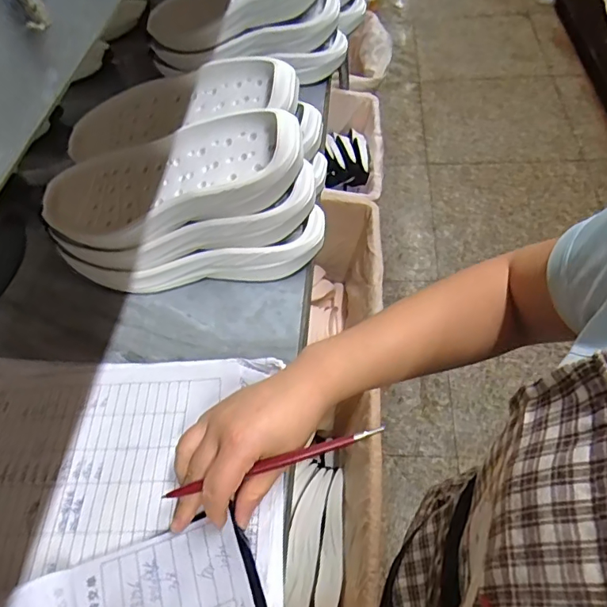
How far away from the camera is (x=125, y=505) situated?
387mm

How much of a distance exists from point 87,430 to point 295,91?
15.23 inches

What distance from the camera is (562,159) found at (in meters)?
2.004

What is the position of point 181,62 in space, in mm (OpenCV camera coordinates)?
(-198, -389, 790)

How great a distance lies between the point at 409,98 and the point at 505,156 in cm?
63.8

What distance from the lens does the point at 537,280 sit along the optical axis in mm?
353

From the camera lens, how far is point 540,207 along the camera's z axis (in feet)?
6.154

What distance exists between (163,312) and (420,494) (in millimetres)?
1023

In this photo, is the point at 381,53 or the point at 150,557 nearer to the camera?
the point at 150,557

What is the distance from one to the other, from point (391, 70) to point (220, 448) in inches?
108.03

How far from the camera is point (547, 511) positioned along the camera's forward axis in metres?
0.213

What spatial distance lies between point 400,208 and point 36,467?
1751mm

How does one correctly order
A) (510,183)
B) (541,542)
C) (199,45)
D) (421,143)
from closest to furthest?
(541,542), (199,45), (510,183), (421,143)

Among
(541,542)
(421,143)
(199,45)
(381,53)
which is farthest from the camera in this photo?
(421,143)

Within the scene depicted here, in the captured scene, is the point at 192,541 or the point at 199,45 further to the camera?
the point at 199,45

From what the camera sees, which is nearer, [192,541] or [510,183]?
[192,541]

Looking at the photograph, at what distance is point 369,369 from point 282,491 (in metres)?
0.118

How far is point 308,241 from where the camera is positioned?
50.0cm

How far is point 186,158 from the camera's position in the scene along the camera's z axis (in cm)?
48.9

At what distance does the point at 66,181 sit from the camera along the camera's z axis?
0.528m

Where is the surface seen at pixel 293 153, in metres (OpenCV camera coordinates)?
(-0.009, -0.130, 0.423)

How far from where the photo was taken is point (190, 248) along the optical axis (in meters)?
0.495

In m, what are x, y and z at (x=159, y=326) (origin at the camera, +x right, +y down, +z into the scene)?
(-0.149, 0.024, 0.506)
